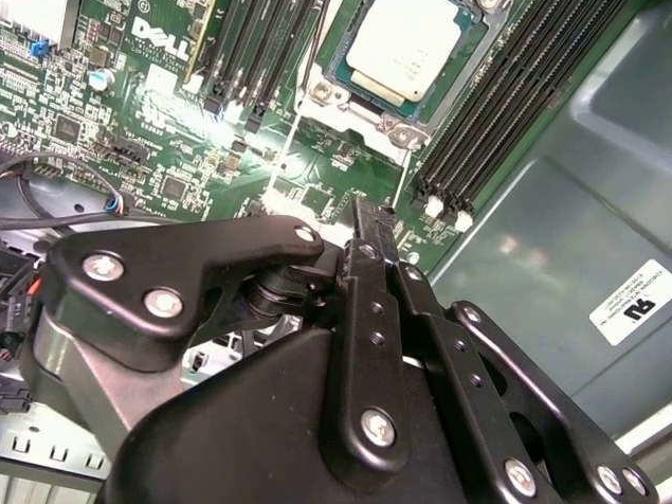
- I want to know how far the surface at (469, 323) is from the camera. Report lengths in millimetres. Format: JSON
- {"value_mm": 117}
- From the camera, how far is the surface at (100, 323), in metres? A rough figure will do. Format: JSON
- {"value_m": 0.06}
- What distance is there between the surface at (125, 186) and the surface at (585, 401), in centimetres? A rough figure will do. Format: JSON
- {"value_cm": 24}
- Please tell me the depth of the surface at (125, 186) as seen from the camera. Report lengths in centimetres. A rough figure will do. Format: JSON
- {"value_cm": 23}
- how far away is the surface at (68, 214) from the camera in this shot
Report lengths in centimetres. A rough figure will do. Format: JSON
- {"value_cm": 25}
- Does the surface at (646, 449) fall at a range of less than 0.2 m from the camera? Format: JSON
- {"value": true}
